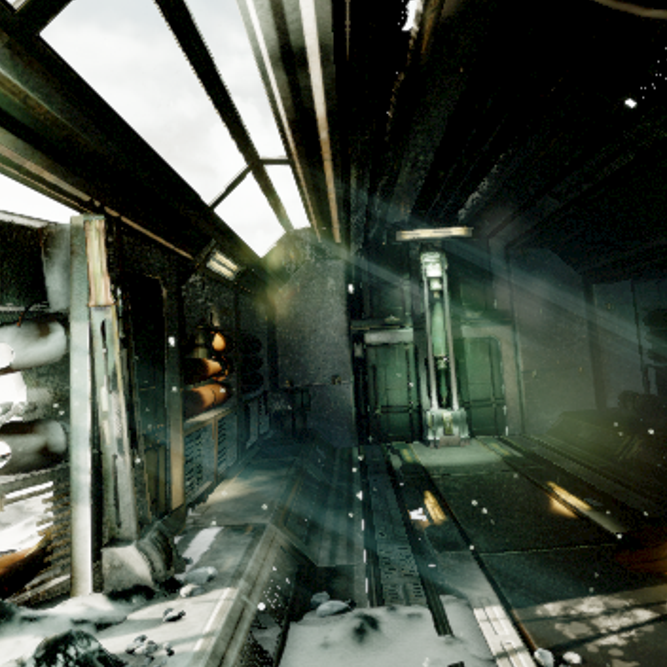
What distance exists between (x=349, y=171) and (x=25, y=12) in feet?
14.9

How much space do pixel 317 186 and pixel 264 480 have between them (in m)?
3.85

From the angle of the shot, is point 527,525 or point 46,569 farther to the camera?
point 527,525

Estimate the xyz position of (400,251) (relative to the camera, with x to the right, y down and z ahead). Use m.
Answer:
(1.53, -1.87, 13.32)

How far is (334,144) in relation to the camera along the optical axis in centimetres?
579

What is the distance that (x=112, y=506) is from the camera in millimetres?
4510

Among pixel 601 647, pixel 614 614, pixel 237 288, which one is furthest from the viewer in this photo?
pixel 237 288

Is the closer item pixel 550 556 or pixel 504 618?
pixel 504 618

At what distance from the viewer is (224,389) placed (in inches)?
349

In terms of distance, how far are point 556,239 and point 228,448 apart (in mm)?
7815

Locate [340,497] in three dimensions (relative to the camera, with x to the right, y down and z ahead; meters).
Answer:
(0.13, 2.28, 8.88)

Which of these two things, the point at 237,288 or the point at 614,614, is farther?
the point at 237,288

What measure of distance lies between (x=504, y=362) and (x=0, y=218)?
1079 cm

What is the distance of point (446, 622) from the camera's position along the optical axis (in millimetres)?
4644

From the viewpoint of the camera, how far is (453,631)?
4.51 m

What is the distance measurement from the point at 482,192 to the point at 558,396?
5079 millimetres

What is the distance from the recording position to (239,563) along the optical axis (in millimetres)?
5036

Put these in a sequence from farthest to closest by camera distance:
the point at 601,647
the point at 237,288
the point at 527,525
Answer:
the point at 237,288 > the point at 527,525 > the point at 601,647

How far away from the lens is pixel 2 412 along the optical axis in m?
4.56

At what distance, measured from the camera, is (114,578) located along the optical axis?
14.7 ft

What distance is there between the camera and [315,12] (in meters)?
3.44

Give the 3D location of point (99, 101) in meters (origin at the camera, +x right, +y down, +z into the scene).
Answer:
(-1.35, -1.36, 3.49)

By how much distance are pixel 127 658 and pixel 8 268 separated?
8.82ft
